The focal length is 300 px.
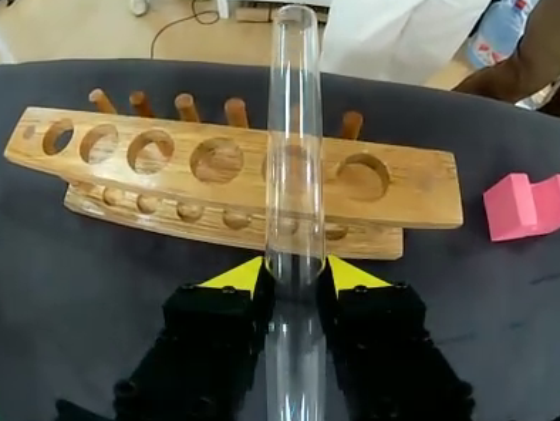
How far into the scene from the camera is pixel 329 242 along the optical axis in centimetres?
18.0

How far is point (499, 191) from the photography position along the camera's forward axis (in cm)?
17.9

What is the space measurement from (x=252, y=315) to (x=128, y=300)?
140 millimetres

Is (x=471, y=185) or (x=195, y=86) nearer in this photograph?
(x=471, y=185)

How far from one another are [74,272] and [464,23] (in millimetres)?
773

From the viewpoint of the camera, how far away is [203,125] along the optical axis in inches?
4.84

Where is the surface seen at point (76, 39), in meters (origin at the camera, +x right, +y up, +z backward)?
(-1.291, 0.949, -1.301)

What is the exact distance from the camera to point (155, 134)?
12.4cm

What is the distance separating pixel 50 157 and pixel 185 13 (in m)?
1.632

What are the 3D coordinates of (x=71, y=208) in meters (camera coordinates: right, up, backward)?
(-0.157, -0.007, -0.188)

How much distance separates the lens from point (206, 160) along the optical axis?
4.82 inches

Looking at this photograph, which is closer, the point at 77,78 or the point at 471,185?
the point at 471,185

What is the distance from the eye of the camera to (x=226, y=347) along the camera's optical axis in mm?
70

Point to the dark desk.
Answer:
(26, 262)

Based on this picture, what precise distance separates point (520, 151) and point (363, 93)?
6.67 inches

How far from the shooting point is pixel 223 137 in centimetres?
12.1

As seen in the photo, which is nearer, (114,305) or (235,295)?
(235,295)

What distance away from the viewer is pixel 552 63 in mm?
438
